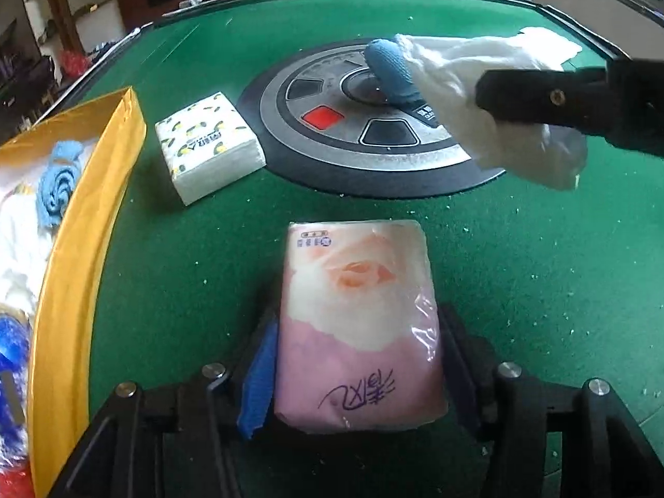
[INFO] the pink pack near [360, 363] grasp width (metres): 0.052
